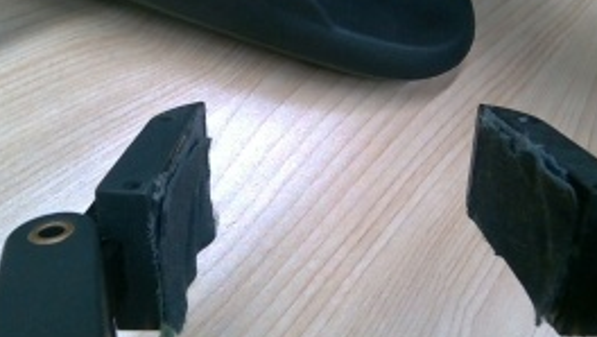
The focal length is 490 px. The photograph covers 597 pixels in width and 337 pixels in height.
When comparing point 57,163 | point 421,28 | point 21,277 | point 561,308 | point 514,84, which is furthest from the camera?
point 514,84

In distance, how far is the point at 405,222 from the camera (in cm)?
19.1

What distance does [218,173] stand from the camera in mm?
176

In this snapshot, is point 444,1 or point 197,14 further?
point 444,1

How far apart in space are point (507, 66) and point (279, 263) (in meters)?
0.161

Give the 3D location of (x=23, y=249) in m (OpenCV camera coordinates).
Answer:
(-0.036, 0.011, 0.065)

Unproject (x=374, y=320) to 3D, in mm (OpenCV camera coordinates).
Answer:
(26, 51, 171)

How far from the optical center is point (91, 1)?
19.0cm

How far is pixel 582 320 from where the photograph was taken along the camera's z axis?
8.1 cm

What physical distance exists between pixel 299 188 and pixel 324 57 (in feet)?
0.178

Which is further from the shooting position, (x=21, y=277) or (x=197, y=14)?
(x=197, y=14)

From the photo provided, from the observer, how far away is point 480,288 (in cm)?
18.8

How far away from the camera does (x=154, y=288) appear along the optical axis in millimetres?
73

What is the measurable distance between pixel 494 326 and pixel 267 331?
0.278 ft

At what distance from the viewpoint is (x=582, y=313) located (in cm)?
8.1

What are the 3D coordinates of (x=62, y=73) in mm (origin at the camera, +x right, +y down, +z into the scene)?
(-85, -34, 174)

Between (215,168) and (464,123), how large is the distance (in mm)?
116

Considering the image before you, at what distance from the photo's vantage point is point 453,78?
231 mm

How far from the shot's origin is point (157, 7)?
0.596 feet

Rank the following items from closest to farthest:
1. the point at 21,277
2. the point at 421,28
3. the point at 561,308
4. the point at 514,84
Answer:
the point at 21,277, the point at 561,308, the point at 421,28, the point at 514,84

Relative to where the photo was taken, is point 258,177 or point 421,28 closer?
point 258,177

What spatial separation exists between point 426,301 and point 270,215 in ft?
0.209
